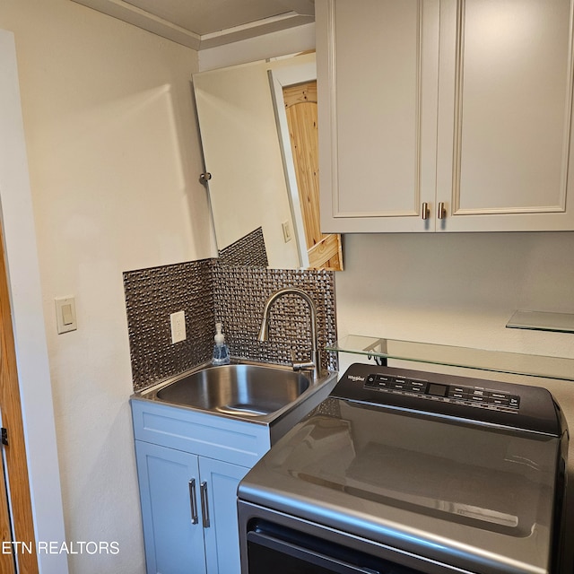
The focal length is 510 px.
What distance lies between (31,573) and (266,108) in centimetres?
178

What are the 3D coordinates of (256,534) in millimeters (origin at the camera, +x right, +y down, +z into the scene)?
(-72, 578, 1192)

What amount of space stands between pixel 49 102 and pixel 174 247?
0.69 metres

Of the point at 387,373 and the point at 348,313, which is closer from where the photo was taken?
the point at 387,373

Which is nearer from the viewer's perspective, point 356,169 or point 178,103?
point 356,169

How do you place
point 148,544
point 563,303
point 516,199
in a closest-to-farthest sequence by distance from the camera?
1. point 516,199
2. point 563,303
3. point 148,544

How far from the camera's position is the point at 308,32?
1.90 m

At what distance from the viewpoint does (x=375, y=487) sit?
1142 millimetres

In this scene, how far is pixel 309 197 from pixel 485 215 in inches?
29.3

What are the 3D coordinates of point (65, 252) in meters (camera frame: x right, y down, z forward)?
(-0.72, -0.11, 1.65)

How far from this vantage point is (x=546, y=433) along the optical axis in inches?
52.8

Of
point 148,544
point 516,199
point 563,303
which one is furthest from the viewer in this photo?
point 148,544

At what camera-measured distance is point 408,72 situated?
145cm

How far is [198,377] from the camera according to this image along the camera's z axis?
214cm

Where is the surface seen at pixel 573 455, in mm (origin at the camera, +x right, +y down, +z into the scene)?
(929, 545, 1658)

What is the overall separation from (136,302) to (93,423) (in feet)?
1.48

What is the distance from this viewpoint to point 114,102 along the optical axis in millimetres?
1790

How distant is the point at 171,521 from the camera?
1.86 metres

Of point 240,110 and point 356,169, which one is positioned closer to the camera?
point 356,169

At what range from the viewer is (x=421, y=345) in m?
1.75

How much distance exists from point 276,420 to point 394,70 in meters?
1.12

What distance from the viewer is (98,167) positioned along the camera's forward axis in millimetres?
1746

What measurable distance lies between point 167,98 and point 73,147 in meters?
0.50
